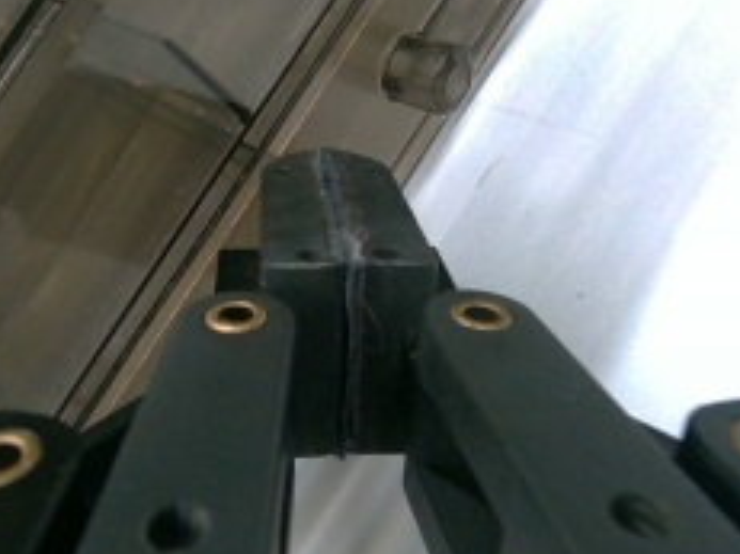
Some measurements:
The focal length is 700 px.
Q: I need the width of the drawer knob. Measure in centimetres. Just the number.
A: 1.3
